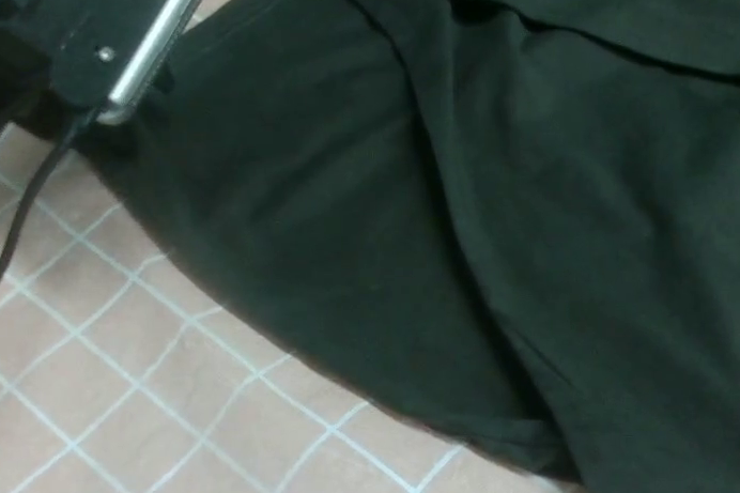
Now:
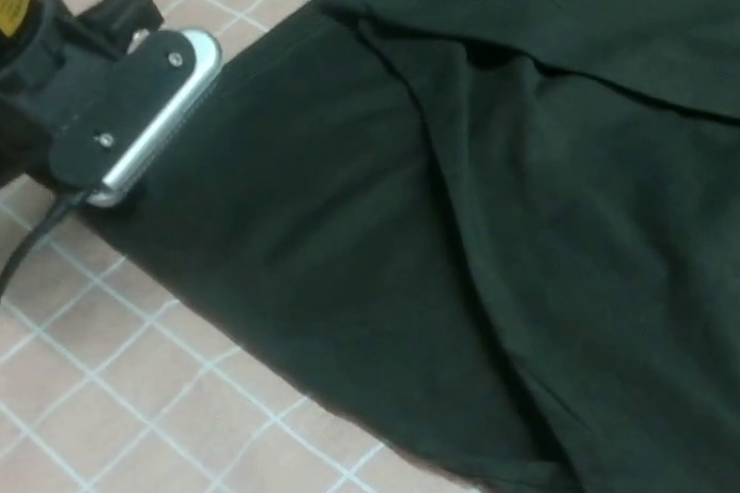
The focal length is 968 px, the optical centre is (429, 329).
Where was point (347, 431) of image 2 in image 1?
[330, 389]
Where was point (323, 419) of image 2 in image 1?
[306, 377]
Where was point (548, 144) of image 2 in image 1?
[534, 101]
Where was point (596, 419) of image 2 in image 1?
[581, 376]
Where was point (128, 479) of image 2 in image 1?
[112, 437]
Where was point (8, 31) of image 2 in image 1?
moved
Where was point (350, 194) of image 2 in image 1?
[334, 150]
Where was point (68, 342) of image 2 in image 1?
[53, 298]
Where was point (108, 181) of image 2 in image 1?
moved
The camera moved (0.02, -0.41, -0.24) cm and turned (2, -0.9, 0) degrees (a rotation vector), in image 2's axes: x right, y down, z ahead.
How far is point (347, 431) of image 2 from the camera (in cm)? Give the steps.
In image 1: (330, 389)
Lens distortion: small
Without the rotation = (330, 389) rotated by (-2, 0.9, 0) degrees = (345, 423)
Shift in y = 423 - 431 = -8 px, too small to triangulate
Estimated depth ≈ 45.7 cm
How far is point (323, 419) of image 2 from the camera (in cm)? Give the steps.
In image 1: (306, 377)
Lens distortion: small
Without the rotation = (306, 377) rotated by (-2, 0.9, 0) degrees = (321, 411)
Shift in y = 411 - 419 = -8 px, too small to triangulate
Estimated depth ≈ 46.2 cm
